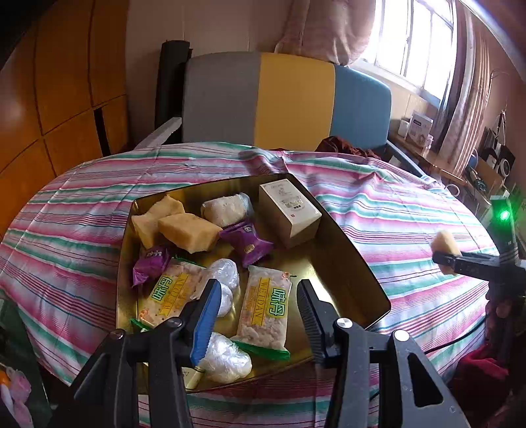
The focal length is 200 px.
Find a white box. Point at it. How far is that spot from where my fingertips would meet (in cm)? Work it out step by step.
Where the fingertips would meet: at (258, 282), depth ≈ 13.1 cm
White box: at (289, 211), depth ≈ 26.9 cm
Forward = object depth - fingertip depth = 26.9 - 13.1 = 13.8 cm
Right of the fingertips ≈ 4.2 cm
Down from the fingertips ≈ -6.0 cm
Distance = sqrt(forward^2 + right^2 + down^2) = sqrt(13.8^2 + 4.2^2 + (-6.0)^2) = 15.6 cm
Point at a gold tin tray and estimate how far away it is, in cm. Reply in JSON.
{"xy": [348, 250], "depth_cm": 23.7}
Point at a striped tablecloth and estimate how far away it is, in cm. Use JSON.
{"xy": [394, 204], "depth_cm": 42.1}
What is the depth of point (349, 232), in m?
0.309
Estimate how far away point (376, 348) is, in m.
0.060
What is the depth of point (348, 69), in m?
0.715
